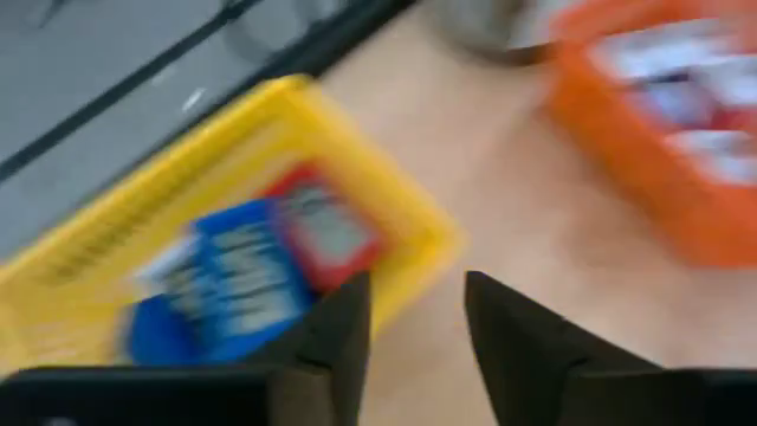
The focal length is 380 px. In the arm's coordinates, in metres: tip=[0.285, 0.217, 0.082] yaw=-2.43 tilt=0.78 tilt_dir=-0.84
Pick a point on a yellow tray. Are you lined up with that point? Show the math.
Yellow tray: at (56, 278)
Where the gripper would land if it went straight down: (407, 323)
Gap right in the picture ≈ -0.138 m
Gap up in the picture ≈ 0.012 m
Picture right, in the arm's axes = (cos(yaw), sin(yaw)) = (cos(-2.43), sin(-2.43)) = (-0.757, -0.653)
Picture up, in the arm's axes = (-sin(yaw), cos(yaw)) = (0.653, -0.757)
Move = gap right · picture right + gap up · picture up = -0.138 · (-0.757, -0.653) + 0.012 · (0.653, -0.757) = (0.112, 0.081) m
Target = tip + move = (0.285, 0.217) + (0.112, 0.081) = (0.397, 0.298) m
Length of the move = √(0.112² + 0.081²) = 0.138 m
Lined up (within 0.02 m)? 0.138 ≥ 0.02, so no
